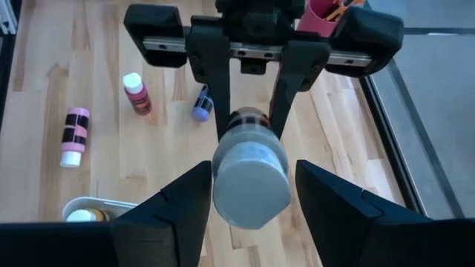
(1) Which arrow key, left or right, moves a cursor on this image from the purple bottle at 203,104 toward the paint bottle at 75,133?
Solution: left
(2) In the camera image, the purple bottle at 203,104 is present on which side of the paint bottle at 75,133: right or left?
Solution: right
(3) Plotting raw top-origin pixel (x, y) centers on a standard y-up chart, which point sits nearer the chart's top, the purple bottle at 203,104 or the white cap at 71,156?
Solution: the white cap
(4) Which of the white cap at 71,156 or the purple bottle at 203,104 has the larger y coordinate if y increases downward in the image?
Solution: the white cap
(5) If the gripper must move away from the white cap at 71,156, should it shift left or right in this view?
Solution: right
